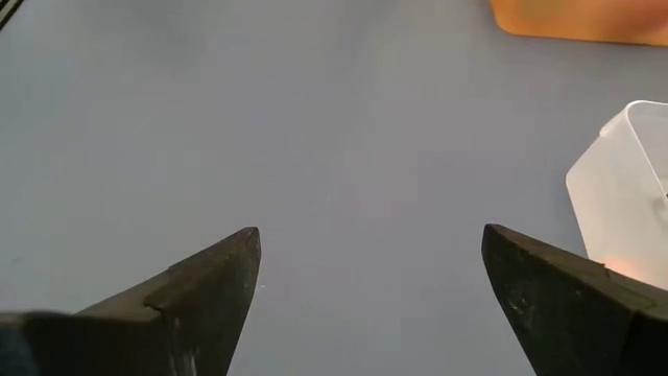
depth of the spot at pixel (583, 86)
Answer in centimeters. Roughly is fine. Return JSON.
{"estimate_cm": 32}
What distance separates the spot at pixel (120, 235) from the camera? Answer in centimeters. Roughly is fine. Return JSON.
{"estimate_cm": 21}
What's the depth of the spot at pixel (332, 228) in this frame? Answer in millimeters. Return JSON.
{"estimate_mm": 225}
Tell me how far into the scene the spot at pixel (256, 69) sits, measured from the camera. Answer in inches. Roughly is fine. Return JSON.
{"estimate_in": 11}
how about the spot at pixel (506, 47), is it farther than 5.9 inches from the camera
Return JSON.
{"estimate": true}
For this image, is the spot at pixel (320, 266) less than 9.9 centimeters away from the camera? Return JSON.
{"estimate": false}
